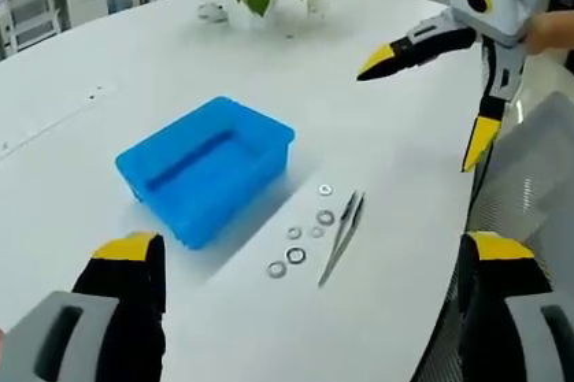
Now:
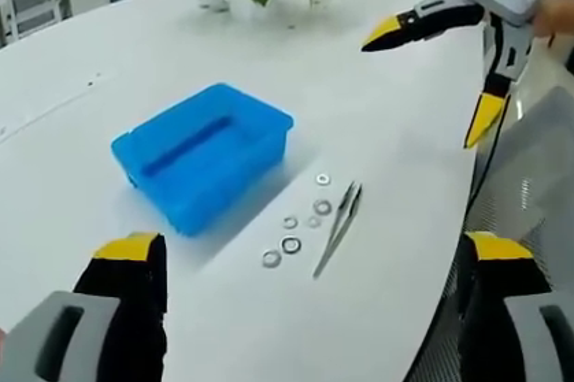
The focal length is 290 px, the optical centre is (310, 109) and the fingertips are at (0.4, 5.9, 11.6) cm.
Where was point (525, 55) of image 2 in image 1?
[518, 75]
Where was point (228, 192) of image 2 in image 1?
[233, 205]
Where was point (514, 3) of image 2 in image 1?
[505, 25]
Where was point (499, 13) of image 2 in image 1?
[490, 35]
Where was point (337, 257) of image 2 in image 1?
[341, 267]
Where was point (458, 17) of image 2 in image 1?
[450, 41]
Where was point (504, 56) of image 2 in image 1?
[498, 78]
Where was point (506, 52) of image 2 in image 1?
[499, 74]
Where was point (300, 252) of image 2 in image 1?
[305, 262]
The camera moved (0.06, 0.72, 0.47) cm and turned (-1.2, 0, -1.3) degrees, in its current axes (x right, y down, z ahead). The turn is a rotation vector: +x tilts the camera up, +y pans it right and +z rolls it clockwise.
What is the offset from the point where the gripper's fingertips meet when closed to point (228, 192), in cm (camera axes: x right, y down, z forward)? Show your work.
Same point in image 1: (233, 205)
Lens distortion: small
With the camera's turn undone = (233, 205) rotated by (1.2, 0, 1.3) degrees = (231, 197)
Parallax in y = 197 - 192 = 5 px, too small to triangulate
Depth ≈ 25.9 cm
Right of the camera ≈ -7.8 cm
Down from the camera ≈ 7.9 cm
From the fingertips = (right, down, depth) - fingertips = (-7.8, 7.9, 25.9) - (0.4, 5.9, 11.6) = (-8.2, 2.0, 14.3) cm
Would the fingertips close on that exact spot? no
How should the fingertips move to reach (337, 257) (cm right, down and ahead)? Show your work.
Same point in image 1: (341, 267)
Lens distortion: too large to triangulate
Depth ≈ 23.7 cm
Right of the camera ≈ 2.5 cm
Down from the camera ≈ 13.4 cm
From the fingertips = (right, down, depth) - fingertips = (2.5, 13.4, 23.7) - (0.4, 5.9, 11.6) = (2.1, 7.5, 12.1) cm
Would the fingertips close on that exact spot? no
